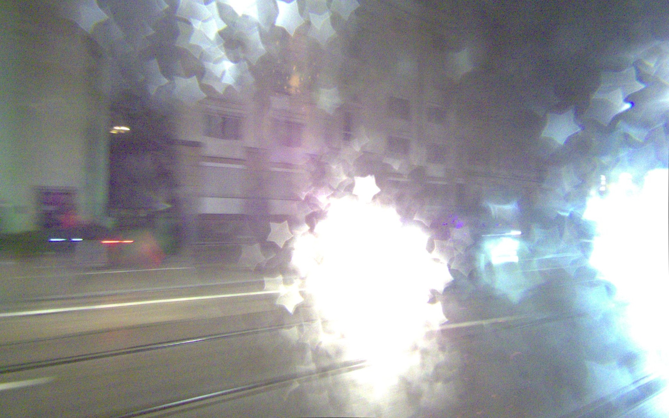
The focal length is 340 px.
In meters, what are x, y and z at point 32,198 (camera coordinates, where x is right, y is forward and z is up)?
(-17.14, 19.29, 0.74)

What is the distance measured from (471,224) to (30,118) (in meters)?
23.9

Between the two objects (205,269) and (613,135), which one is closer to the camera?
(205,269)

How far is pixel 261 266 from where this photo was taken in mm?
9510

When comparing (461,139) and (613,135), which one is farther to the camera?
(461,139)

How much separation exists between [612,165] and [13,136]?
58192 millimetres

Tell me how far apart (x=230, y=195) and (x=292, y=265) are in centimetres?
1066

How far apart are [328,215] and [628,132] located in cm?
2338

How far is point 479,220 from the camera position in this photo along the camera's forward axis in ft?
25.1

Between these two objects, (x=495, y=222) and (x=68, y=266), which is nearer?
(x=495, y=222)

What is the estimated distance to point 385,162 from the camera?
2406cm

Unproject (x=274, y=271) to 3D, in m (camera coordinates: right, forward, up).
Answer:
(-1.67, 9.10, -1.54)

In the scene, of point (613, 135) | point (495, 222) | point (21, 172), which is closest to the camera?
point (495, 222)

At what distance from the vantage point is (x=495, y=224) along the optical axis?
24.9 feet

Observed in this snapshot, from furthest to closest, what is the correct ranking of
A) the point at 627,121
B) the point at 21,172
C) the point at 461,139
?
the point at 461,139 → the point at 627,121 → the point at 21,172

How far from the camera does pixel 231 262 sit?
9.81 m

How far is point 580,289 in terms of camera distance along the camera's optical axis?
22.2 ft

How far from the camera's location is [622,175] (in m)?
43.7

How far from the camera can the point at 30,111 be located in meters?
19.3

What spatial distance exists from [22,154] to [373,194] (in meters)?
20.5

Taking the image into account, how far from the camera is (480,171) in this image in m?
28.8

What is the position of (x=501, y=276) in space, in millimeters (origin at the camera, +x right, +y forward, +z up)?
(3653, 7599, -1370)

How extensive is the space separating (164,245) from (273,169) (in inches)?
387
